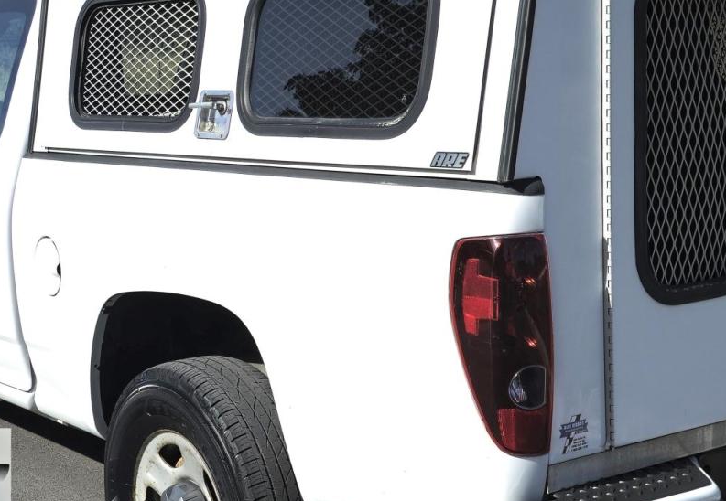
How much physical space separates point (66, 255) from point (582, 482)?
77.5 inches

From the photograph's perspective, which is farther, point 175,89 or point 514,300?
point 175,89

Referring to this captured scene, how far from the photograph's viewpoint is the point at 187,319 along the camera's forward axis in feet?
14.2

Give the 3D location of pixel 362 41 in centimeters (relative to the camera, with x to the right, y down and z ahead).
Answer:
(0, -54, 341)

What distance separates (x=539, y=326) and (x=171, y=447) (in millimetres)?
1407

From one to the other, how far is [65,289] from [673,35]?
84.2 inches

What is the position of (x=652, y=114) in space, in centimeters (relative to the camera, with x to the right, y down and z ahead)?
(71, -34, 324)

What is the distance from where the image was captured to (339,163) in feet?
11.1

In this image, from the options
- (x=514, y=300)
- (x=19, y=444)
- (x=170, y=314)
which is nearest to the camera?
(x=514, y=300)

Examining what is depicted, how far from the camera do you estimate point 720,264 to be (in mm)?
3372

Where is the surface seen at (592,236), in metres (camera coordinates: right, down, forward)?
(0.54, -0.03, 3.08)

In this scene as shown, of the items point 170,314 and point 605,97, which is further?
point 170,314

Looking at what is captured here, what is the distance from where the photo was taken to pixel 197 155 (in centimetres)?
390

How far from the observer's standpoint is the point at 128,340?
168 inches

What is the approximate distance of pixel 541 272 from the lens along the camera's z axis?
2.96 metres

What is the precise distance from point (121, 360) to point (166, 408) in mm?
623

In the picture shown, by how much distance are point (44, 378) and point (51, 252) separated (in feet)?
1.59

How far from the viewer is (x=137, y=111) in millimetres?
4202

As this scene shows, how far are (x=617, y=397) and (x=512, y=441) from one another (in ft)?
1.04

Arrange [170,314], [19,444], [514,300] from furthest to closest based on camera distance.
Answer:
[19,444], [170,314], [514,300]

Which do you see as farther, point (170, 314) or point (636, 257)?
point (170, 314)

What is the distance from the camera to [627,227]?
3141 mm

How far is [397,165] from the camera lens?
321cm
